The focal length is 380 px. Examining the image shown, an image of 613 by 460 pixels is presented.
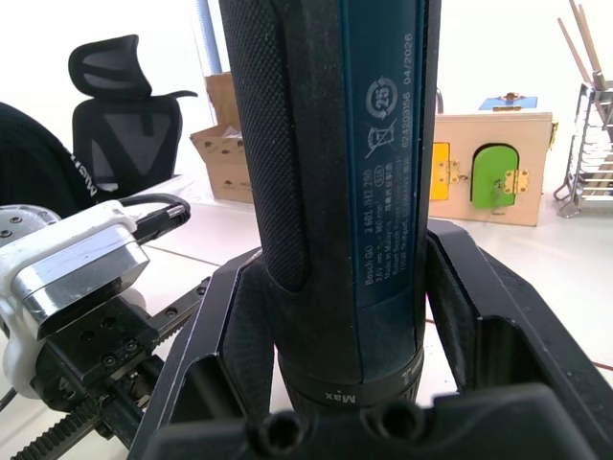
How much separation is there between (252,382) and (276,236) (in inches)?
1.16

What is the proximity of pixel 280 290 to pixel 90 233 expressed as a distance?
0.107 m

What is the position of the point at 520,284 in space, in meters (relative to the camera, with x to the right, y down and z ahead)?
(0.037, 0.010, 0.065)

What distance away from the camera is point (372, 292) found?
7.3 centimetres

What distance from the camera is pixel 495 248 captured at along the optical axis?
15.04 inches

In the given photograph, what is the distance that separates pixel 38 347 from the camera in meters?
0.149

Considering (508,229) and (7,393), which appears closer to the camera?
(7,393)

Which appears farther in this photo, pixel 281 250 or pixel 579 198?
pixel 579 198

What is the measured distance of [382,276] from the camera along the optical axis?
72 mm

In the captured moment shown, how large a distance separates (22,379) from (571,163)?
51.2 cm

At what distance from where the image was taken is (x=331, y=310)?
0.074m

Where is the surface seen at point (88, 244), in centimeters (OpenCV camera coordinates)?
(-8.6, 0.7, 14.5)

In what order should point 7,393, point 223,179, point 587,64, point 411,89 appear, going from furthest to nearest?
point 223,179 > point 587,64 > point 7,393 > point 411,89

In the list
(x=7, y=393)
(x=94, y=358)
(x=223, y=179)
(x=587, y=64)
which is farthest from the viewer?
(x=223, y=179)

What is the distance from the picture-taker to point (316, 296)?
74mm

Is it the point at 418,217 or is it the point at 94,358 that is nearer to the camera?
the point at 418,217

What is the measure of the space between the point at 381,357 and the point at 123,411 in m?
0.127

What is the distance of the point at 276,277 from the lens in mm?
77

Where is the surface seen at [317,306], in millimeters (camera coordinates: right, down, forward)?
(2, 16, 75)

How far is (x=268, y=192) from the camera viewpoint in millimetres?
68

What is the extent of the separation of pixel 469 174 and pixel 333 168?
413 mm

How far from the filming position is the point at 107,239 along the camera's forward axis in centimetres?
14.8

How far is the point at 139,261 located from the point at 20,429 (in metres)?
0.133
